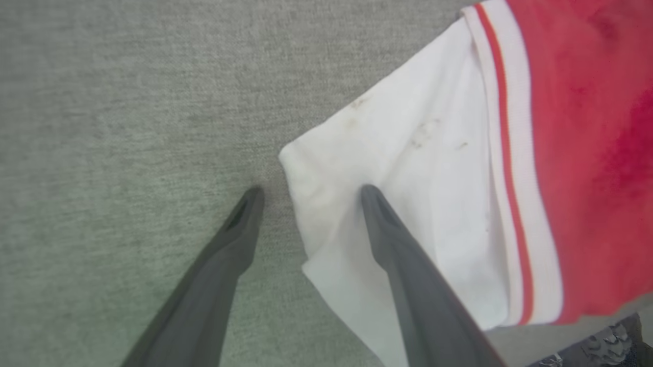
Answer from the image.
Guess how far the spot at pixel (x=214, y=95) is from the lens. [millimeters] Answer in JSON. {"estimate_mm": 89}
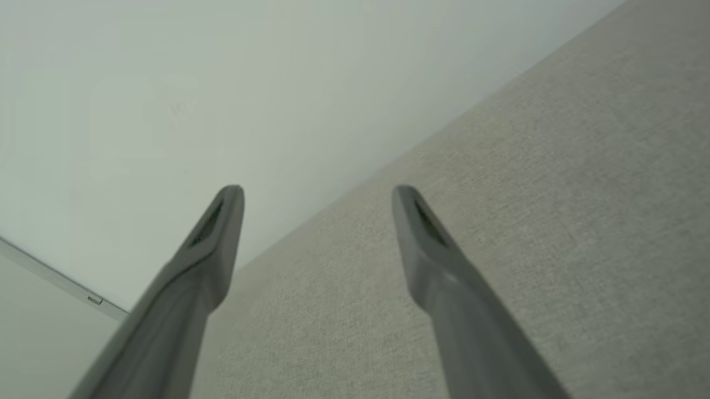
Guess how far the spot at pixel (x=584, y=294) is from the lens. [millimeters] Answer in JSON. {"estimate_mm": 210}
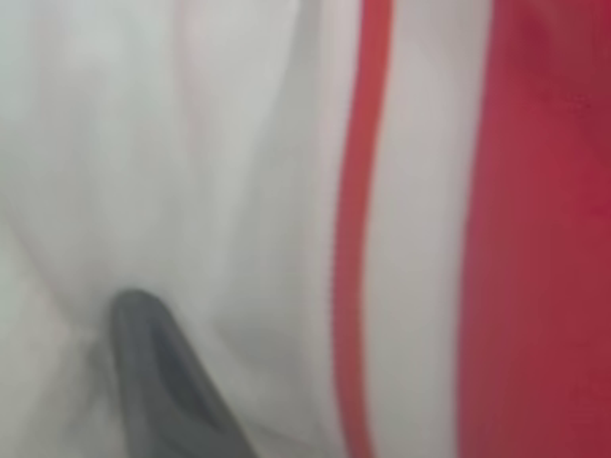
Guess how far the spot at pixel (x=135, y=176) is from the lens. [millimeters] Answer in JSON. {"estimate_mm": 98}
